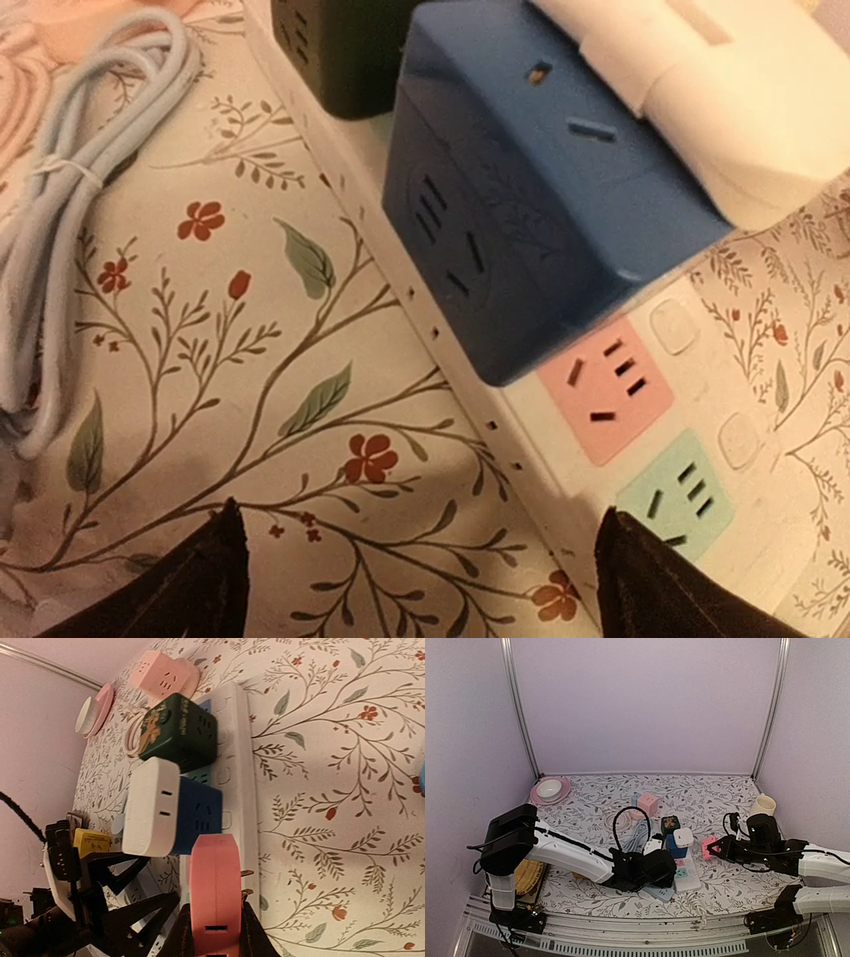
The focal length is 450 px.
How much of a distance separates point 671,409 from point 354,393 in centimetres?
9.0

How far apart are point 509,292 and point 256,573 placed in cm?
10.2

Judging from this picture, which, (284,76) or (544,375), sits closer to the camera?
(544,375)

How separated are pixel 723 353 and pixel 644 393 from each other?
3.7 cm

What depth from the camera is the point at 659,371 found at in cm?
11.3

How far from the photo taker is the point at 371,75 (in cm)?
10.8

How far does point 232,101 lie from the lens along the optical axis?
0.522 ft

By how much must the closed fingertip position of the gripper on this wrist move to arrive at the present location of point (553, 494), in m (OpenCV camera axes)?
(0.031, -0.008, 0.006)

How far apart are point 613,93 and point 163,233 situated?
0.140 meters

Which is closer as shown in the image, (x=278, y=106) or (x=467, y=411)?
(x=467, y=411)

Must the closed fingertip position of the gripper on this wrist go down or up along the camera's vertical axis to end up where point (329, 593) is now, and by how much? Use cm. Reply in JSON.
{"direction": "down", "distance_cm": 2.6}

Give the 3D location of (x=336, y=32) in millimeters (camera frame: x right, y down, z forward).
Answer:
(-21, -68, 95)

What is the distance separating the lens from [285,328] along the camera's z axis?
13.2cm

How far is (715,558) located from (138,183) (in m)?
0.225

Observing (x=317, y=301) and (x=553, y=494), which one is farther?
(x=317, y=301)

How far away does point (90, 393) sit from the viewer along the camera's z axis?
0.375 ft

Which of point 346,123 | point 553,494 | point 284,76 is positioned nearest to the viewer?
point 553,494

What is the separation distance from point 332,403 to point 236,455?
32 millimetres

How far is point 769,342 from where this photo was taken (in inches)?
6.37

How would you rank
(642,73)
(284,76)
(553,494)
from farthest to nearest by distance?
(284,76)
(553,494)
(642,73)

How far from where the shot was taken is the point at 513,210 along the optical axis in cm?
6.4

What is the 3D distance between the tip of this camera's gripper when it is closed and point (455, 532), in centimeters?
3.0

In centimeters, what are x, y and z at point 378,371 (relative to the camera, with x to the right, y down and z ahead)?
(-1.3, 1.7, 13.2)

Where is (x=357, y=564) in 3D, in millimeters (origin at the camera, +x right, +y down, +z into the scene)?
(-18, 70, 112)

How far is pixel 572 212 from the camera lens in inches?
2.11

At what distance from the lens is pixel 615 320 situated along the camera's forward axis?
11.6cm

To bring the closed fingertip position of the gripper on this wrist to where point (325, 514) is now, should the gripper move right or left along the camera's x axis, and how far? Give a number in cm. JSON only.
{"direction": "left", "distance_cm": 2.7}
